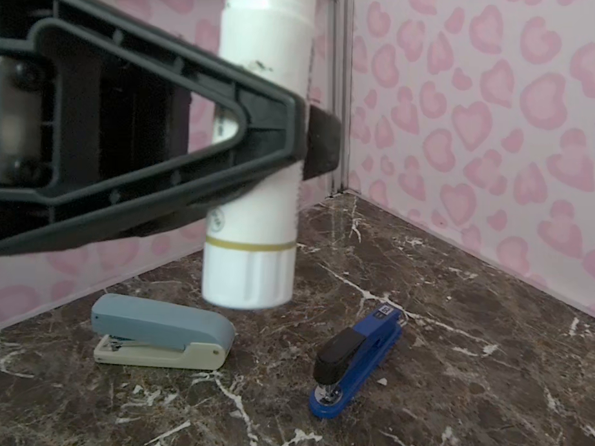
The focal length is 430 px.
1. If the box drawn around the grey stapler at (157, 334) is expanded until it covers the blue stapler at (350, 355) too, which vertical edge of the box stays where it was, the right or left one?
left
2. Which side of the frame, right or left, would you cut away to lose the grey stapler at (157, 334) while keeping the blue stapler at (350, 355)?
left
